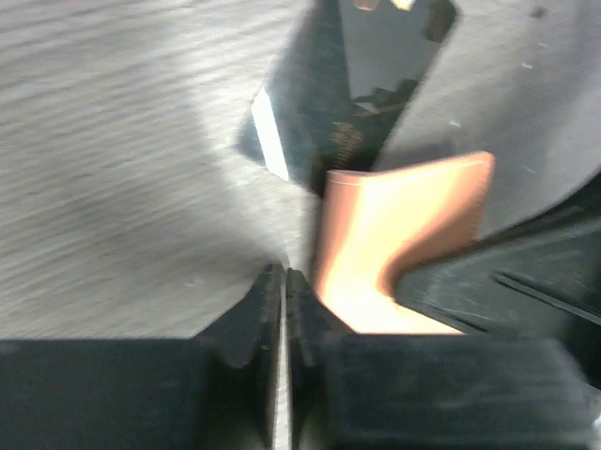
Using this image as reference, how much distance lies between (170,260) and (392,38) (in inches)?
4.24

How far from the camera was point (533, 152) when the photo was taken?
20.6 centimetres

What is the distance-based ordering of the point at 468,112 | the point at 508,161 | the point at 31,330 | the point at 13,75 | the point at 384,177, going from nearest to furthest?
1. the point at 13,75
2. the point at 31,330
3. the point at 384,177
4. the point at 468,112
5. the point at 508,161

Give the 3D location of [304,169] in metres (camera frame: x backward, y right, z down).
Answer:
(-0.144, 0.001, -0.020)

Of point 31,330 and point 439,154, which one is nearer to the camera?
point 31,330

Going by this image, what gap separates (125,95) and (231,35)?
35 mm

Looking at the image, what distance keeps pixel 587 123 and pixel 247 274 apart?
20.1cm

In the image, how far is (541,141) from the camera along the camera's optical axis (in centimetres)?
20.5

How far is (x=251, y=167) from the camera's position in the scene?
0.439ft

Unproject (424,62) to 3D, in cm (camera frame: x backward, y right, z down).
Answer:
(-15.3, 4.7, -6.1)

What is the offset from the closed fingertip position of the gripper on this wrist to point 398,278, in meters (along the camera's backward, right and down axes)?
(-0.017, 0.047, 0.003)

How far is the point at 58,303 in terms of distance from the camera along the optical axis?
0.118m

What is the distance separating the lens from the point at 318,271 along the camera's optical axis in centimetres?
15.9

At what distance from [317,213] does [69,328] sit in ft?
0.301

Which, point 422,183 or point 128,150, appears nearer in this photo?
point 128,150

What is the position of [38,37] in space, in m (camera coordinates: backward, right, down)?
(-0.095, -0.063, -0.045)

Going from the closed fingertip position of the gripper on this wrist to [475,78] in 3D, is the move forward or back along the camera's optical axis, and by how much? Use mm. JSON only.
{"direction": "forward", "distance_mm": 20}

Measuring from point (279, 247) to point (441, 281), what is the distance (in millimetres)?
65

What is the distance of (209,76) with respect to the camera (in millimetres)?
117

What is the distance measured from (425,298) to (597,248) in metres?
0.063

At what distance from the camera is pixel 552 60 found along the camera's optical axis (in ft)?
0.619

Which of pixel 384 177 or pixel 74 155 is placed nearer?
pixel 74 155

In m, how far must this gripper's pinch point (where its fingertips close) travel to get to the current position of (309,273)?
0.017

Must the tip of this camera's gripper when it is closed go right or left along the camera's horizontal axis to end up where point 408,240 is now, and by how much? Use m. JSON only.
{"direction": "right", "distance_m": 0.049}

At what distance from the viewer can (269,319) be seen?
0.094 m

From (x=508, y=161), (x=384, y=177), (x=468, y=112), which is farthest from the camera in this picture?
(x=508, y=161)

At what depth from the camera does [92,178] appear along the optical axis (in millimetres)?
111
